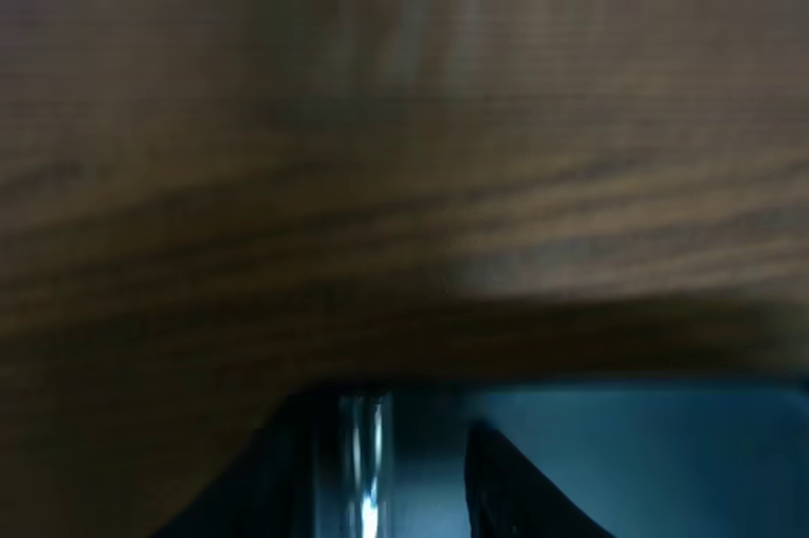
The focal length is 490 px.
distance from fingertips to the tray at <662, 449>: 0.113 m.
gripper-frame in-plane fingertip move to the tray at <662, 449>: Right 0.091 m, down 0.049 m.
